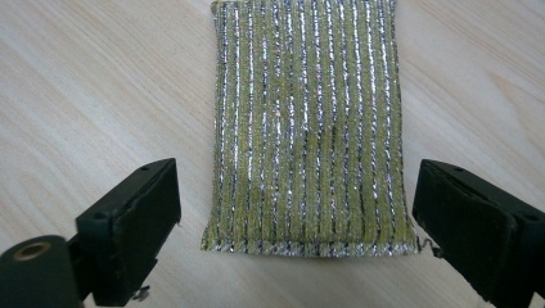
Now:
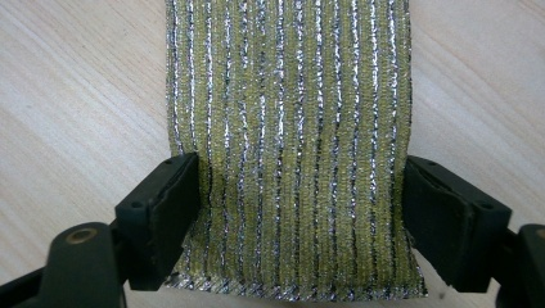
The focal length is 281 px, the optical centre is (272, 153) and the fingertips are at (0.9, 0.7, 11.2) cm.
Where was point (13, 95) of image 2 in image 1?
[83, 96]
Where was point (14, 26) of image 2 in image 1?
[89, 45]
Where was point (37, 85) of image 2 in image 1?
[103, 89]
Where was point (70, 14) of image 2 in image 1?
[133, 37]
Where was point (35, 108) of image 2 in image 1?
[99, 107]
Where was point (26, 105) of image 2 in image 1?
[93, 105]
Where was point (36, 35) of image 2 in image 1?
[106, 52]
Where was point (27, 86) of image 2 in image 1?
[95, 90]
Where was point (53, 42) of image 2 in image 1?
[118, 58]
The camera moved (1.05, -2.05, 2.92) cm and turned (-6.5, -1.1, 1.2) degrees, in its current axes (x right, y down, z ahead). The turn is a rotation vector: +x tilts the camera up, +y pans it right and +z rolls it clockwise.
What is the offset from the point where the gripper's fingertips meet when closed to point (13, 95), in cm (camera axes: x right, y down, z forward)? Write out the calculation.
In image 1: (83, 96)
Lens distortion: small
Without the rotation = (83, 96) rotated by (6.5, 1.1, -1.2) degrees = (84, 67)
Parallax in x = 84 − 13 = 71 px
Pixels from centre = 84 − 272 = -188 px
Depth = (focal length × move right − pixels from centre × move ahead) / parallax = (281 × 1.05 − (-188) × 2.92) / 71 = (295.05 − (-548.96)) / 71 = 844.01 / 71 = 11.9 cm
Right of the camera = (x − centre x) × depth / focal length = (13 − 272) × 11.9 / 281 = -11.0 cm
Down from the camera = (y − centre y) × depth / focal length = (95 − 153) × 11.9 / 281 = -2.5 cm
Offset = (right, down, depth) − fingertips = (-11.0, -2.5, 11.9) − (0.9, 0.7, 11.2) = (-11.9, -3.2, 0.7) cm
Between the fingers? no
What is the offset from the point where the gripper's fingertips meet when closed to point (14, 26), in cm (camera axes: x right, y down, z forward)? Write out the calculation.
In image 1: (89, 45)
Lens distortion: small
Without the rotation = (89, 45) rotated by (6.5, 1.1, -1.2) degrees = (85, 12)
Parallax in x = 85 − 14 = 71 px
Pixels from centre = 85 − 272 = -187 px
Depth = (focal length × move right − pixels from centre × move ahead) / parallax = (281 × 1.05 − (-187) × 2.92) / 71 = (295.05 − (-546.04)) / 71 = 841.09 / 71 = 11.8 cm
Right of the camera = (x − centre x) × depth / focal length = (14 − 272) × 11.8 / 281 = -10.8 cm
Down from the camera = (y − centre y) × depth / focal length = (26 − 153) × 11.8 / 281 = -5.3 cm
Offset = (right, down, depth) − fingertips = (-10.8, -5.3, 11.8) − (0.9, 0.7, 11.2) = (-11.7, -6.0, 0.6) cm
Between the fingers? no
